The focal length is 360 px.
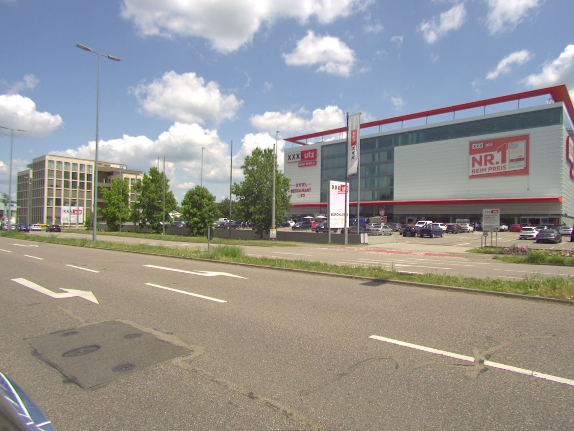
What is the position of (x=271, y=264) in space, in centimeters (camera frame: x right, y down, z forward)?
(-49, 147, 1108)

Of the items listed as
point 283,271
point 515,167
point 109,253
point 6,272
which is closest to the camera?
point 283,271

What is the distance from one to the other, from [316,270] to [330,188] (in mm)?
23262

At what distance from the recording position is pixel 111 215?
220ft

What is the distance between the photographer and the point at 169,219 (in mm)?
59442

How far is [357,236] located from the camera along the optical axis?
37835mm

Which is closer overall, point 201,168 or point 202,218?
point 202,218

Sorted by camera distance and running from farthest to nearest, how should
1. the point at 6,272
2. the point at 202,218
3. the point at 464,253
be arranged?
1. the point at 202,218
2. the point at 464,253
3. the point at 6,272

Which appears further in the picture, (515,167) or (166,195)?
(515,167)

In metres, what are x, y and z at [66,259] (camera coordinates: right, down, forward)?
(-9.33, 1.80, 15.50)

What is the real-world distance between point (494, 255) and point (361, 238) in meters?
18.1

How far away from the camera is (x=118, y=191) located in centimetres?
6980

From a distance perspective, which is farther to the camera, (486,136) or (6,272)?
(486,136)

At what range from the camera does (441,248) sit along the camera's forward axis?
95.3 feet

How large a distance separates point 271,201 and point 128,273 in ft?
88.2

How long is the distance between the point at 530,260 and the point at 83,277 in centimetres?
1915

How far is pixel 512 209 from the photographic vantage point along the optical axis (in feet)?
239

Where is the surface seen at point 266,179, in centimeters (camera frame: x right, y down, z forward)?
(-231, -384, 3963)

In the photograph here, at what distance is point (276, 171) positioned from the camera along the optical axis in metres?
39.7

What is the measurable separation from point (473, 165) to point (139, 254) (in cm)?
7932

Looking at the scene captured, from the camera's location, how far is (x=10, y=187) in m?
42.3

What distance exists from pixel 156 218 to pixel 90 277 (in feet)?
162

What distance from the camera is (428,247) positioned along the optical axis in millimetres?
29514
